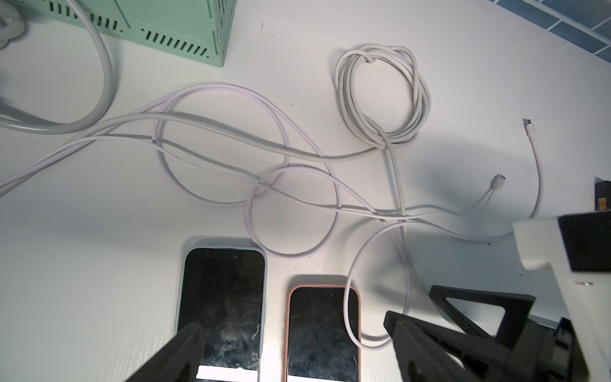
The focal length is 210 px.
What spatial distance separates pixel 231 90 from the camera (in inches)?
9.01

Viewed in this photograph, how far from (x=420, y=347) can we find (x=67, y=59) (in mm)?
332

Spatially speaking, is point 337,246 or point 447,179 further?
point 447,179

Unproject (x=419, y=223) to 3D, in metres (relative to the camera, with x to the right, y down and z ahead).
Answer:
(0.139, 0.027, 0.250)

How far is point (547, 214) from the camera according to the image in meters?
0.302

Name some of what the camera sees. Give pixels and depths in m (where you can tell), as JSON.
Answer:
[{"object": "white charging cable", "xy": [346, 298]}, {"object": "pale blue case", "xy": [222, 290], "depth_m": 0.189}, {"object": "pink-orange case", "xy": [322, 330], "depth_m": 0.201}]

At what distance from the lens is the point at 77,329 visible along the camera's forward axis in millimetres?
169

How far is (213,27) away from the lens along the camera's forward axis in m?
0.191

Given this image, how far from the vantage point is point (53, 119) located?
0.189 meters

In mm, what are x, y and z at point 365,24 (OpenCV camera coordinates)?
(87, -218, 285)

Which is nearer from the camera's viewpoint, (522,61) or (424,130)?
(424,130)

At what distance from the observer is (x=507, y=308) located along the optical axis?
17.7cm

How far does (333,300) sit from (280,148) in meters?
0.154

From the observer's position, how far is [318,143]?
0.241 m

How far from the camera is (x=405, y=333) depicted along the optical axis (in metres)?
0.084

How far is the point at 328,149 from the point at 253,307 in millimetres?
169

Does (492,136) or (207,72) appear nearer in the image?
(207,72)

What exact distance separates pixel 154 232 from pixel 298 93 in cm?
20.0
